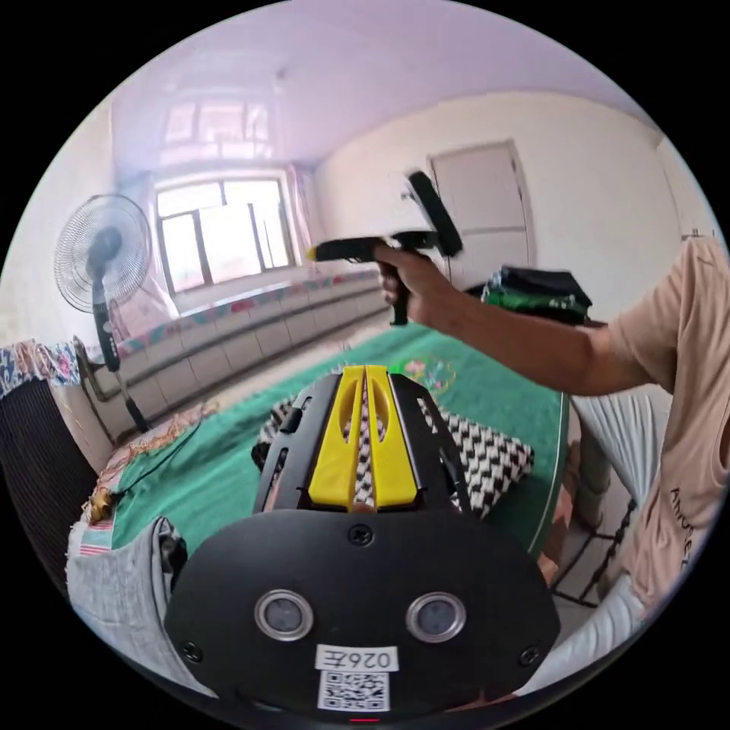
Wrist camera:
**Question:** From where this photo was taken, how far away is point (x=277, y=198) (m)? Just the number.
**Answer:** 2.66

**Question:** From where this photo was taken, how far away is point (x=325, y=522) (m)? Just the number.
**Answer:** 0.05

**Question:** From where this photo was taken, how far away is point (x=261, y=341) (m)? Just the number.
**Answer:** 1.31

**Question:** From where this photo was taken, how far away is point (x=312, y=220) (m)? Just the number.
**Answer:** 3.03

